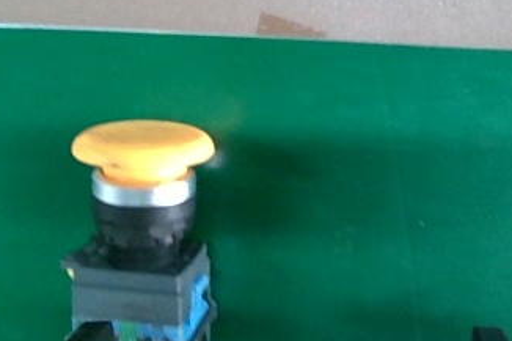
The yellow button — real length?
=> 3.9 cm
